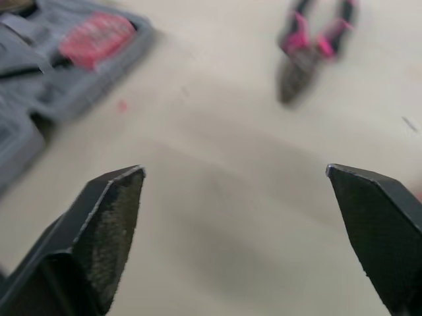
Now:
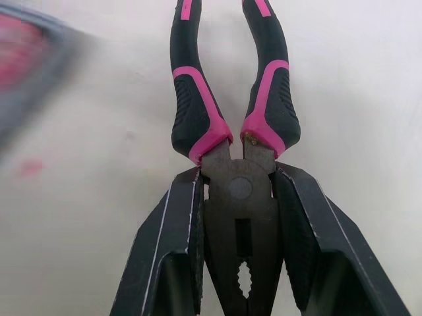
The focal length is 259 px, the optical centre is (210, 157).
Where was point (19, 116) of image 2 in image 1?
[117, 74]
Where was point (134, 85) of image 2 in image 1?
[188, 60]
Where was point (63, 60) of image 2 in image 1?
[144, 44]
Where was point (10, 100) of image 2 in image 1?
[114, 64]
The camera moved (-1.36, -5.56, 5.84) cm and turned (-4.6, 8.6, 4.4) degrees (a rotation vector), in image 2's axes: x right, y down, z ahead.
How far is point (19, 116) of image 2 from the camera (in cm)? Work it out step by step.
Match in image 1: (117, 74)
Lens distortion: small
With the camera's turn undone = (117, 74) rotated by (4.6, -8.6, -4.4) degrees = (59, 53)
Parallax in y = 53 - 116 = -63 px
Pixels from centre = 53 - 157 = -104 px
Depth = (focal length * move down - pixels from centre * move ahead) / parallax = (259 * (-5.56) - (-104) * 5.84) / (-63) = (-1440.04 - (-607.36)) / (-63) = -832.68 / (-63) = 13.2 cm
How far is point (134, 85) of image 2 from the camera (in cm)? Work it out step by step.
Match in image 1: (188, 60)
Lens distortion: small
With the camera's turn undone = (188, 60) rotated by (4.6, -8.6, -4.4) degrees = (138, 36)
Parallax in y = 36 - 85 = -49 px
Pixels from centre = 36 - 157 = -121 px
Depth = (focal length * move down - pixels from centre * move ahead) / parallax = (259 * (-5.56) - (-121) * 5.84) / (-49) = (-1440.04 - (-706.64)) / (-49) = -733.4 / (-49) = 15.0 cm
